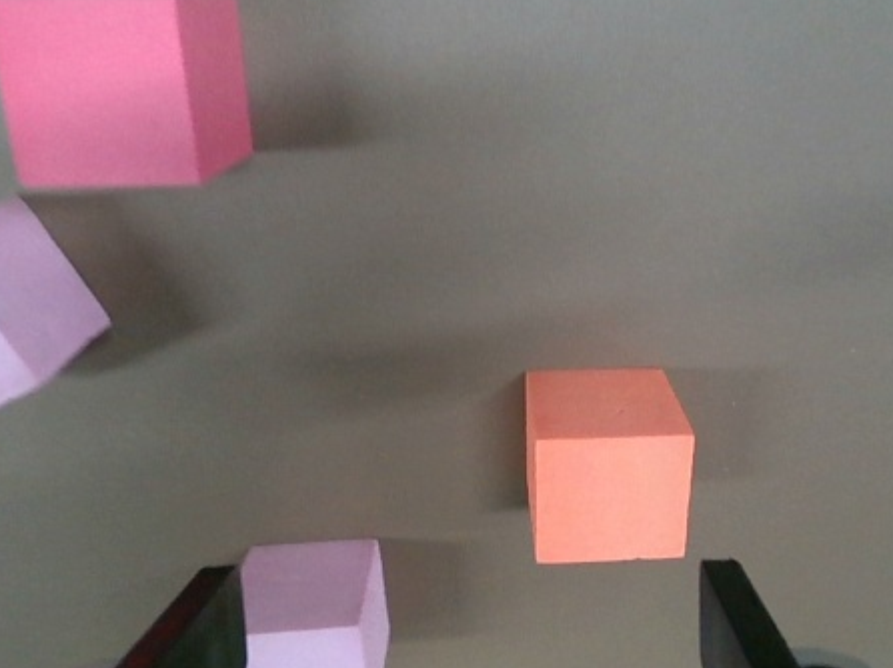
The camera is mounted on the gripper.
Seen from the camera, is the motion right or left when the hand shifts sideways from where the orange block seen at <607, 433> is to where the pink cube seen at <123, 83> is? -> left
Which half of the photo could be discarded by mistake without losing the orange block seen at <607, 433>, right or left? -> left
